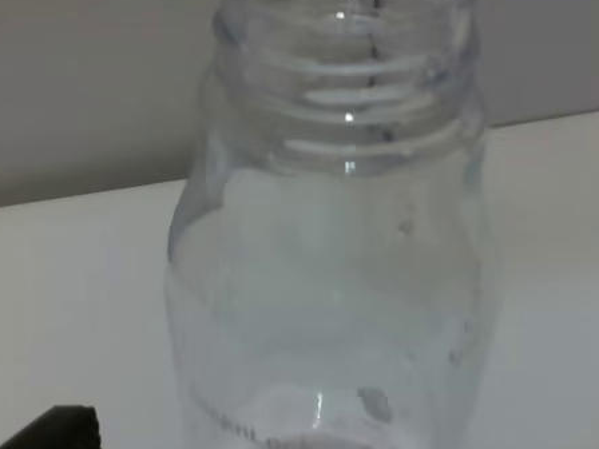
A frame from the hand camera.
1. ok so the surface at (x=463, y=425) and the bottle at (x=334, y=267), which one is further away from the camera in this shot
The bottle at (x=334, y=267).
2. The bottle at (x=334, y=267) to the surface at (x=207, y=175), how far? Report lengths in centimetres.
9.1 cm.
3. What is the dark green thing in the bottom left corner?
It's black, not green.
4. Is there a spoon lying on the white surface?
No, there's no spoon in view.
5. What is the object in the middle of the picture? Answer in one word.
Bottle
